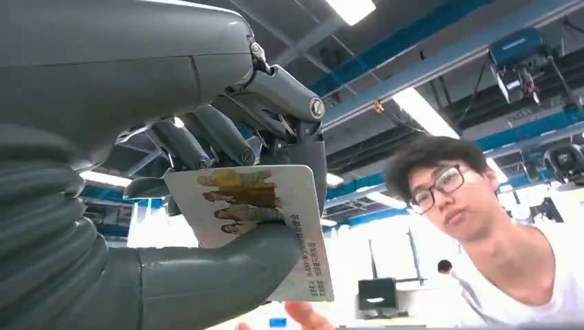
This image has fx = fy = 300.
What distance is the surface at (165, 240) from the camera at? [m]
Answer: 4.441 m.
